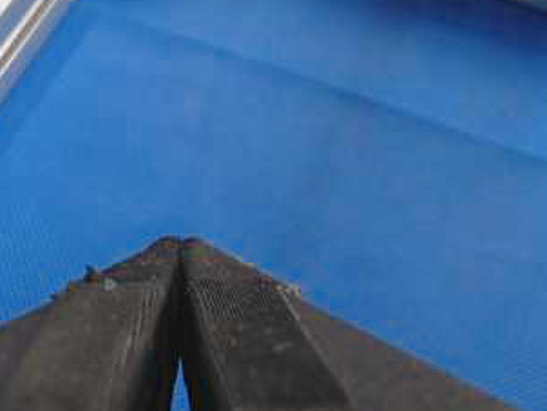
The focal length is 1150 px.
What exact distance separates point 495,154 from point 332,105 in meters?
0.043

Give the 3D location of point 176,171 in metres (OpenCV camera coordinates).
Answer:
(-0.024, -0.008, 0.282)

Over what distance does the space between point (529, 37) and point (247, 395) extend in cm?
26.3

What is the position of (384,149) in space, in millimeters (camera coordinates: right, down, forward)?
(28, -14, 296)

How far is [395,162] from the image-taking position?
293mm

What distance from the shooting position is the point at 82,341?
9.8 cm

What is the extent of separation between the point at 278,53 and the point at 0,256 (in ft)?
0.322

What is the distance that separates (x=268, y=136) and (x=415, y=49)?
0.179 ft

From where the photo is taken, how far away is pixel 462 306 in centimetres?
26.8

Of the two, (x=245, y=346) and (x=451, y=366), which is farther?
(x=451, y=366)

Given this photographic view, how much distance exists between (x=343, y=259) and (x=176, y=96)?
0.208ft

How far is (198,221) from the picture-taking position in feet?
0.896

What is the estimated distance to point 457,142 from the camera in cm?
30.1

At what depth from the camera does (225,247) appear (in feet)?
0.885

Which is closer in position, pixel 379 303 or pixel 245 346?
pixel 245 346

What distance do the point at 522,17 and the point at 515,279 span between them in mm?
93

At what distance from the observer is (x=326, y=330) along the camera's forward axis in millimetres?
103

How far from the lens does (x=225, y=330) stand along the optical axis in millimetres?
105

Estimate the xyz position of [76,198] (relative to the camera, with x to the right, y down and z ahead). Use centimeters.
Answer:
(-4.7, -0.2, 27.2)

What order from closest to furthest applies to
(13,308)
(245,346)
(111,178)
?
1. (245,346)
2. (13,308)
3. (111,178)

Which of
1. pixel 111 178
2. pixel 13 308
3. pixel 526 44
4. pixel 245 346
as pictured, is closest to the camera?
pixel 245 346

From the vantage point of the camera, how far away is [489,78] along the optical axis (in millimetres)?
317
